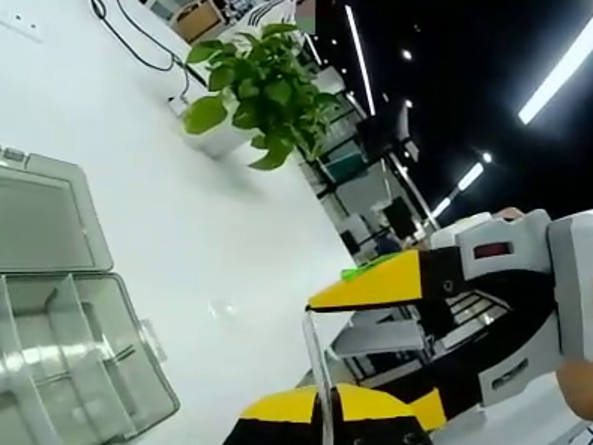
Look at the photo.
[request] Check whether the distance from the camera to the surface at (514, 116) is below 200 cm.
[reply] no
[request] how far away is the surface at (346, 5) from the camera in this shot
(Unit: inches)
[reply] 166.6 in
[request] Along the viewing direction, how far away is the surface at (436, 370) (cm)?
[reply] 12.3 cm
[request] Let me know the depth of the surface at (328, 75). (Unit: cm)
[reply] 541.9 cm
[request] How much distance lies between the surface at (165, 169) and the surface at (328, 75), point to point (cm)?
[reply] 566.1 cm
